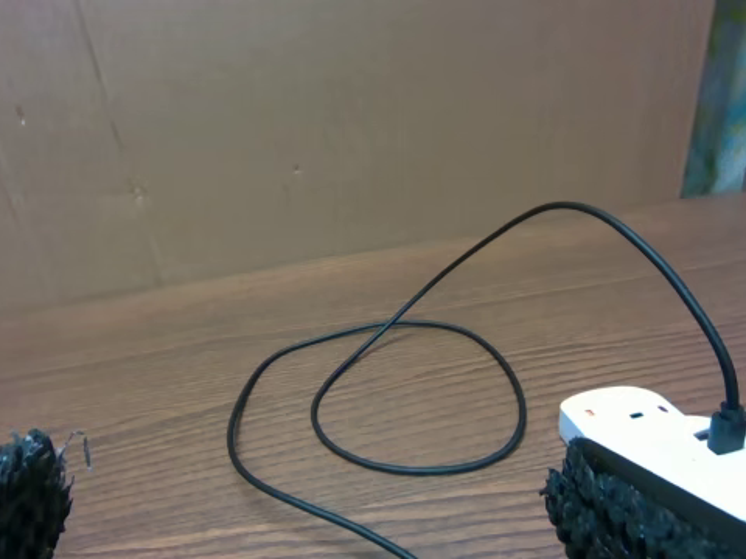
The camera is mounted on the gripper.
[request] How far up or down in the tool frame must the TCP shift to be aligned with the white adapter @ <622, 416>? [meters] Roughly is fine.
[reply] 0.13 meters down.
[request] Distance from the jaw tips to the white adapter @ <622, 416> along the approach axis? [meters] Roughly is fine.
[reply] Roughly 0.17 meters.
